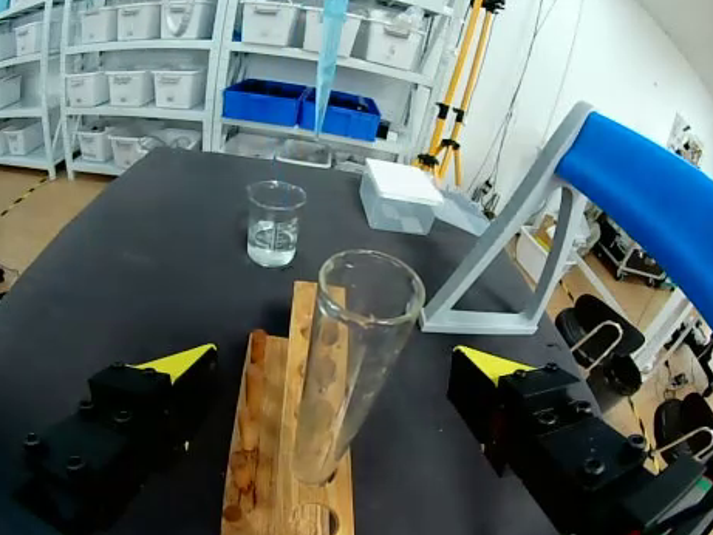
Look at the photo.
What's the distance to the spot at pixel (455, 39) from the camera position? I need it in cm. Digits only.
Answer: 131.7
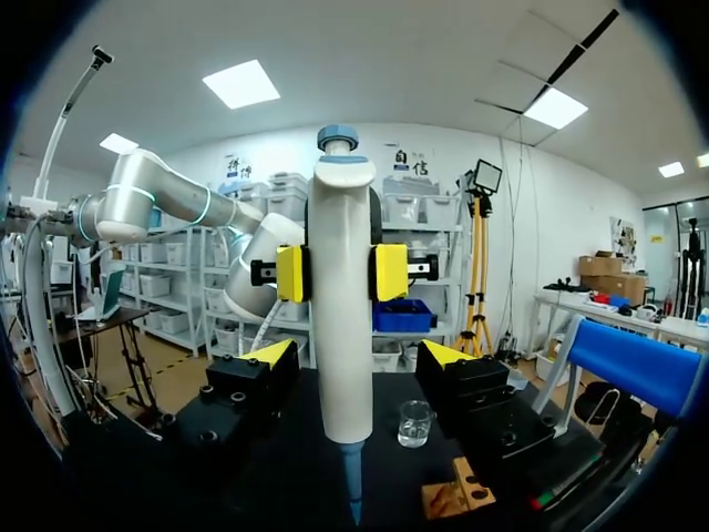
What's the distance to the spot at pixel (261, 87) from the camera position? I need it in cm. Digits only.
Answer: 154.7
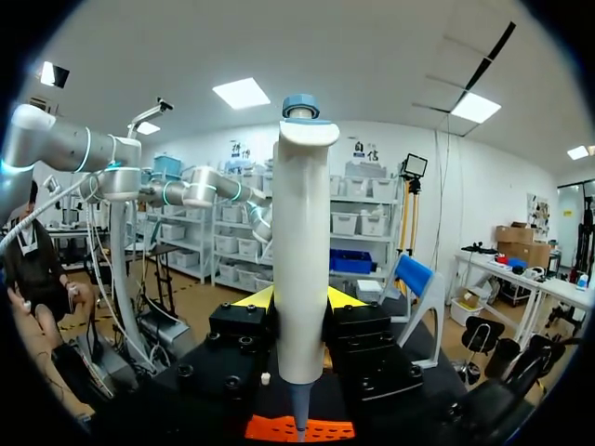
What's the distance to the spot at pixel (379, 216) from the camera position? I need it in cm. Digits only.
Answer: 197.0
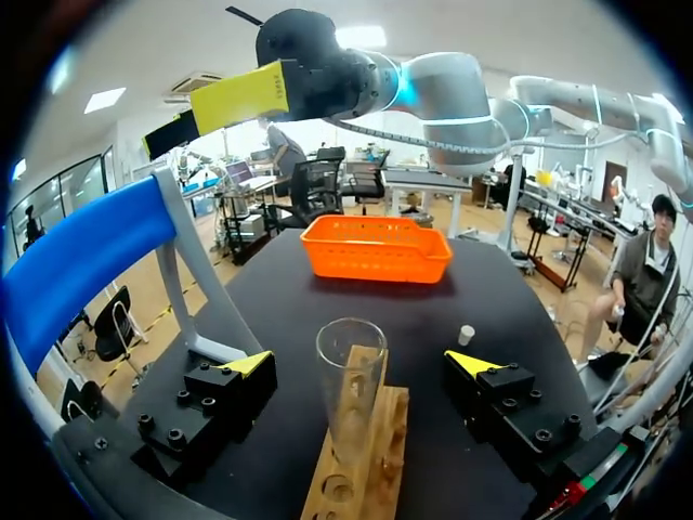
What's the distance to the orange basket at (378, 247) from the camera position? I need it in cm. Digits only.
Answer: 40.7
